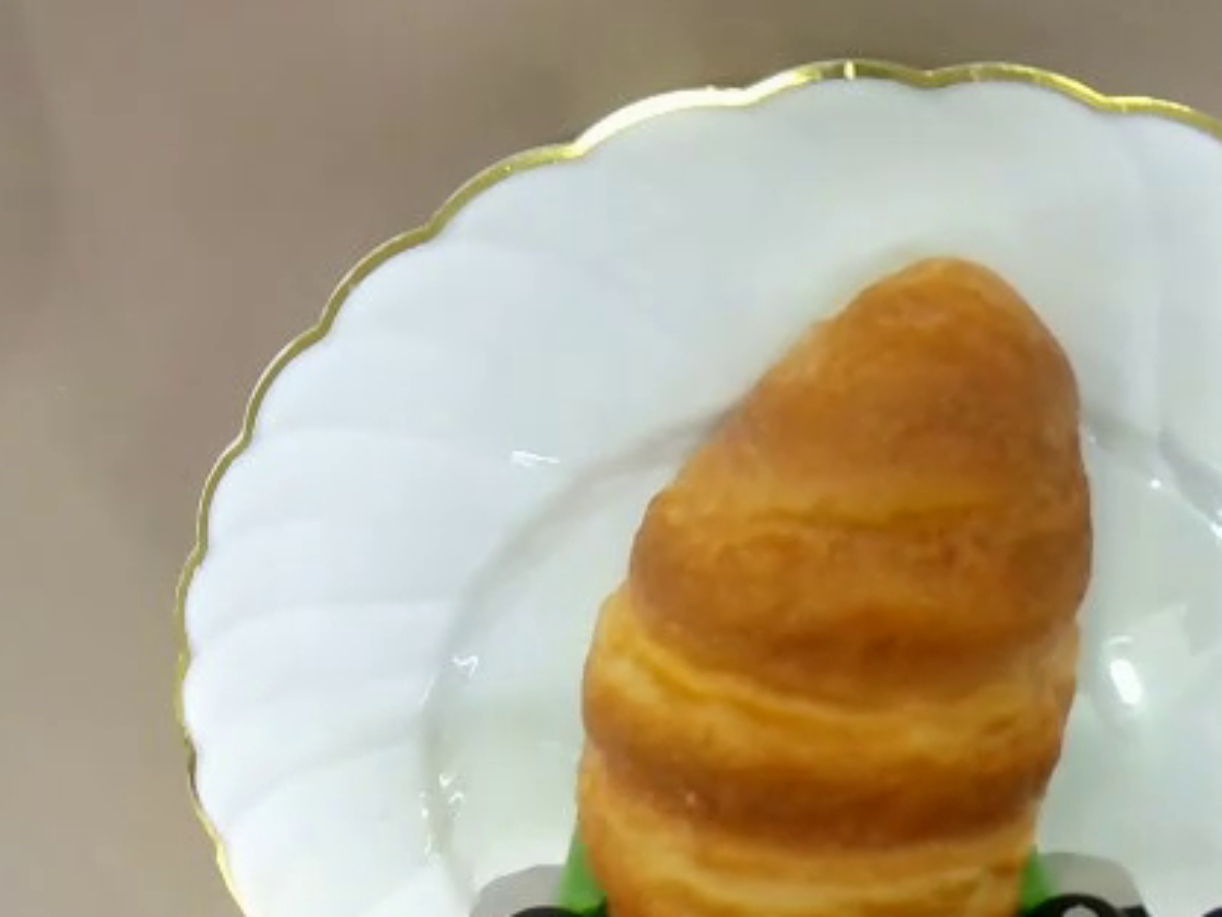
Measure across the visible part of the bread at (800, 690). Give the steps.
True span ≈ 5.3 cm
Endpoints: (597, 634), (1054, 762)
Span in pixels = sqrt((1054 - 597)^2 + (762 - 634)^2) = 475 px
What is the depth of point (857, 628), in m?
0.102
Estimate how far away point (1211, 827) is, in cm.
15.0
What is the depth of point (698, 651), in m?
0.109
